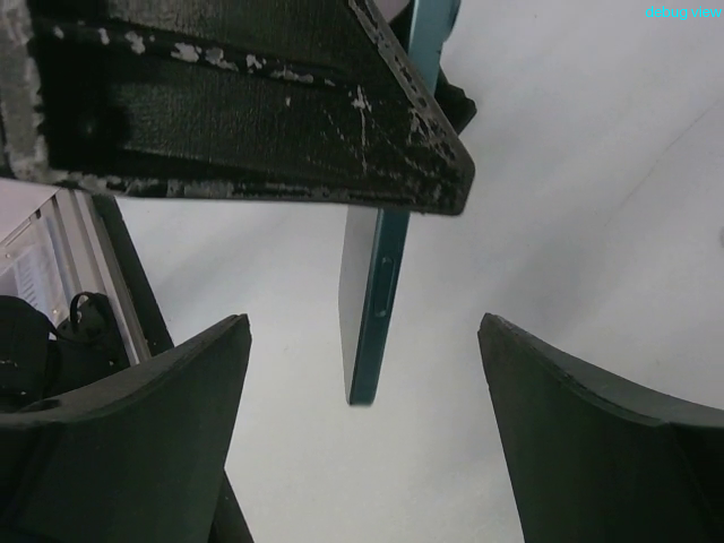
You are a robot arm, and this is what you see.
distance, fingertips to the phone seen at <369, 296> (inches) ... 1.2
